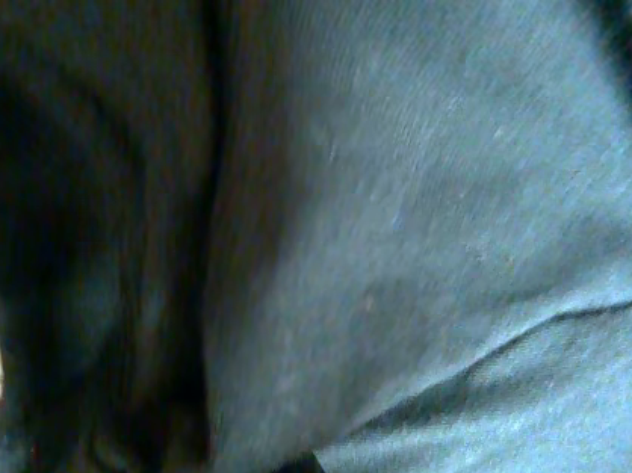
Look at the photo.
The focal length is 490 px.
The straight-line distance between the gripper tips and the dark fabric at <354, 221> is 48 millimeters.
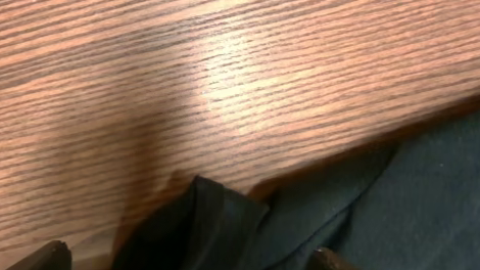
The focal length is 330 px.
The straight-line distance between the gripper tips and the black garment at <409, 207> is 137 millimeters.
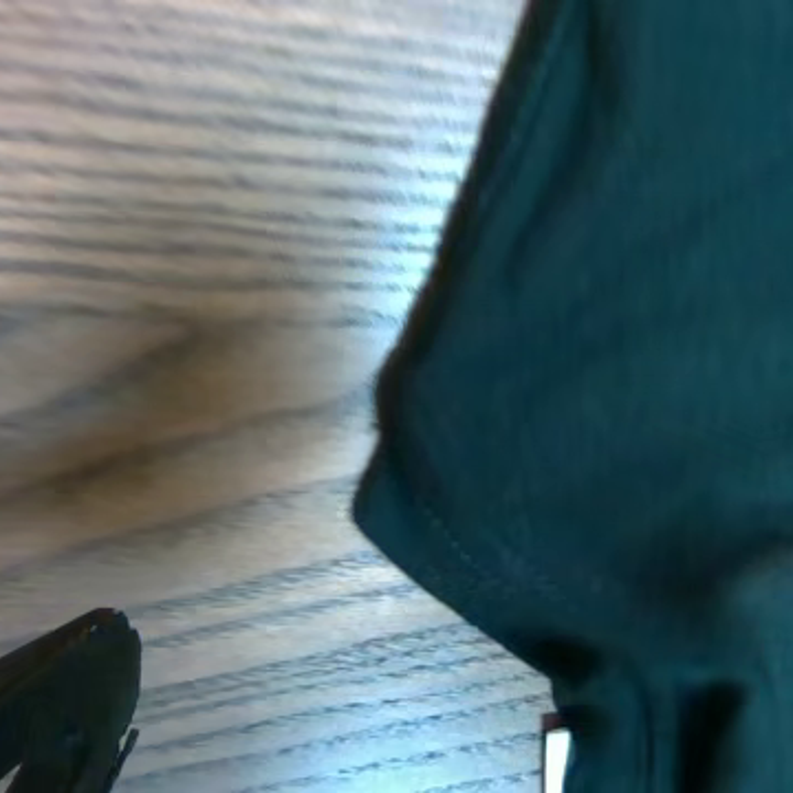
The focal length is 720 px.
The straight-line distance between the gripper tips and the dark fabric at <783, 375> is 94 millimeters.
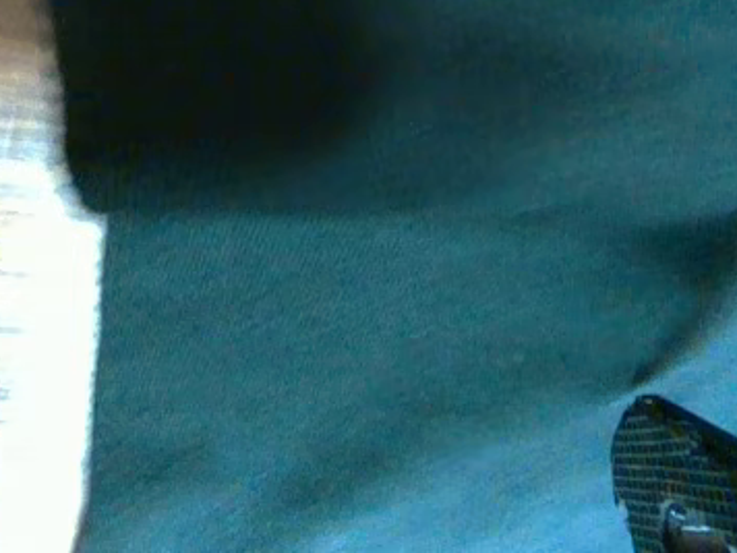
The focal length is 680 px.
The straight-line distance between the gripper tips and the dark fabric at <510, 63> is 56 millimeters.
